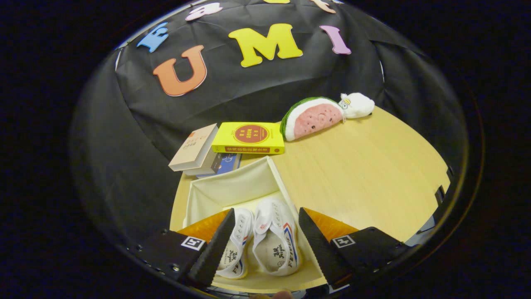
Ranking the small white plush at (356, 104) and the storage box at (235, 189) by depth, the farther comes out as the small white plush.
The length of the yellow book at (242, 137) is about 10.5 in.
